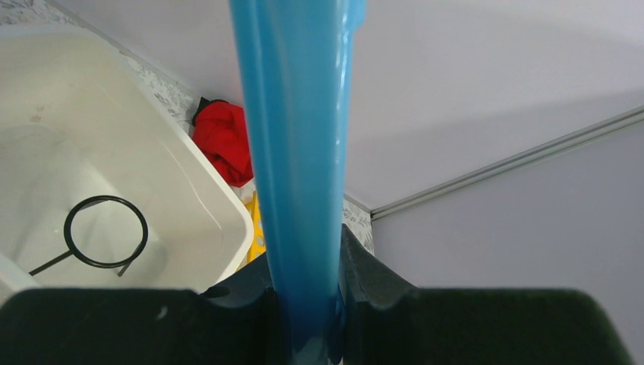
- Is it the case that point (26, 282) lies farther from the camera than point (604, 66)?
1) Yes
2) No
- 2) No
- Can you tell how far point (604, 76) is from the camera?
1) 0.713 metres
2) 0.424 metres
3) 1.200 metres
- 1) 0.713 metres
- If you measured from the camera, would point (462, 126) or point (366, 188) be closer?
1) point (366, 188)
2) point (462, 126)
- 2) point (462, 126)
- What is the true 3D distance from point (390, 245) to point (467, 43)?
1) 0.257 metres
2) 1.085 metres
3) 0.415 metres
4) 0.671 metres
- 4) 0.671 metres
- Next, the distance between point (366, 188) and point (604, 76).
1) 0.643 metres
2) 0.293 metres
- 1) 0.643 metres
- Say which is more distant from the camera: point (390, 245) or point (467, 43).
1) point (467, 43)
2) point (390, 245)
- 2) point (390, 245)
